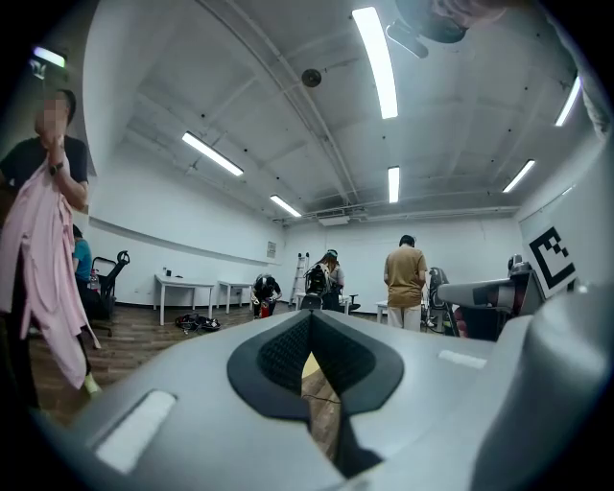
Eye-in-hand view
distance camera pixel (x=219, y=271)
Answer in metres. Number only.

6.679

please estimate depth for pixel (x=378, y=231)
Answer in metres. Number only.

7.929

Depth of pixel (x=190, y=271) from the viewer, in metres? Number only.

5.541

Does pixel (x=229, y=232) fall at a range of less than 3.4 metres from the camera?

nope

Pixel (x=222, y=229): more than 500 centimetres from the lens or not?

yep

